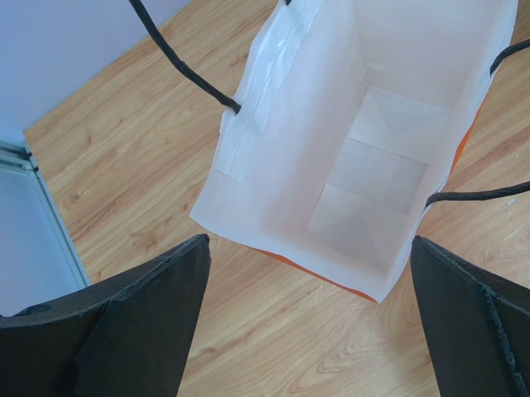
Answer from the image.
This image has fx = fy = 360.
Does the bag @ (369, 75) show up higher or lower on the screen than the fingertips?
higher

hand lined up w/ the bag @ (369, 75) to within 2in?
no

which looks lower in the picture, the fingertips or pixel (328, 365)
pixel (328, 365)

